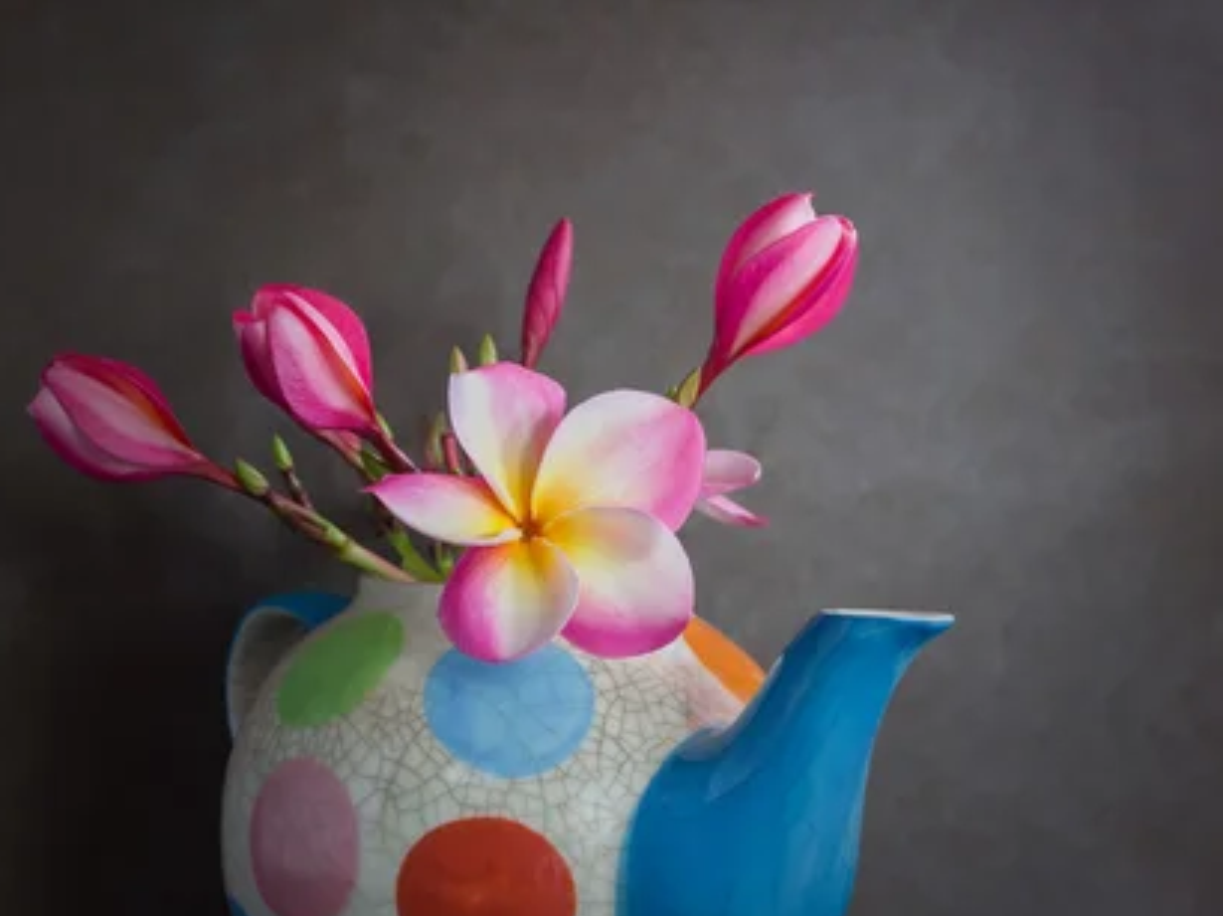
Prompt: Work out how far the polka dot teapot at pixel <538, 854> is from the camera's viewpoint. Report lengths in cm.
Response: Maybe 59.3cm.

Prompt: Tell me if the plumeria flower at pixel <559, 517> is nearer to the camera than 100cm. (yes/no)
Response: yes

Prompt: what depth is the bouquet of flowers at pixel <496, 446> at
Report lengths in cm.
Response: Looks like 59.5cm.

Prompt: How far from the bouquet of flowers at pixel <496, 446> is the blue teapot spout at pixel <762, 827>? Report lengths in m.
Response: Roughly 0.105m.

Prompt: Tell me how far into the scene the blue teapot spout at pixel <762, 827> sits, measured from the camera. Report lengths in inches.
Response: 23.3in, roughly.

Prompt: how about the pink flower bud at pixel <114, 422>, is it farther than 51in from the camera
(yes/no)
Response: no

